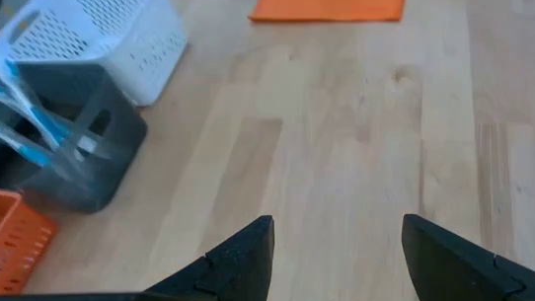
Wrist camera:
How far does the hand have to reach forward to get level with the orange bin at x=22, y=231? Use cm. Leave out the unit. 15.8
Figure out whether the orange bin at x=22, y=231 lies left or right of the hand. left
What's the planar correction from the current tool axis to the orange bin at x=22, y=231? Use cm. left: 27.4, down: 9.8
